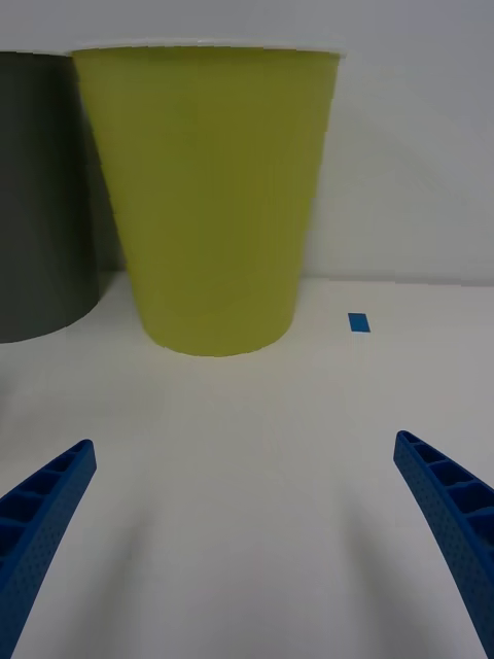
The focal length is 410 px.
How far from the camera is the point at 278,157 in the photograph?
0.271 m

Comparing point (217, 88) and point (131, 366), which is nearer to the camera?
point (217, 88)

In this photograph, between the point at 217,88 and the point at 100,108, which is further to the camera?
the point at 100,108

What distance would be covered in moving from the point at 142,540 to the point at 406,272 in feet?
1.343

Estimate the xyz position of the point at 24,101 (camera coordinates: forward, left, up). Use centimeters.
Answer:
(28.8, 16.0, 16.5)

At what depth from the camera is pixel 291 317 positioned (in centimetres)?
40.0

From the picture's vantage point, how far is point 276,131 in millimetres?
259

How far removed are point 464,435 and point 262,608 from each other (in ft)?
0.603

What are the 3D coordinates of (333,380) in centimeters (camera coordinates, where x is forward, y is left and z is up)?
(33.2, -7.3, -4.1)

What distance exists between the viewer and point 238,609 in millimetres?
187

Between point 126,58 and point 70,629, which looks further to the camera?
point 126,58

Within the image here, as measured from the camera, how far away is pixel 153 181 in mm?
274

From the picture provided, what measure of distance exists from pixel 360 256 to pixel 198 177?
0.270 metres

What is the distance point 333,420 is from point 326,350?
90 millimetres

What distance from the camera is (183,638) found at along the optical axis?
6.96 inches

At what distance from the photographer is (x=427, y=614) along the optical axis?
0.614 feet

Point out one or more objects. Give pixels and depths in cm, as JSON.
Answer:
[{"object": "light green bin", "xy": [211, 197], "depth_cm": 27.5}, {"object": "gray bin", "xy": [42, 197], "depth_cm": 33.1}]

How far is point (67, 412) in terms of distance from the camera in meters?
0.296
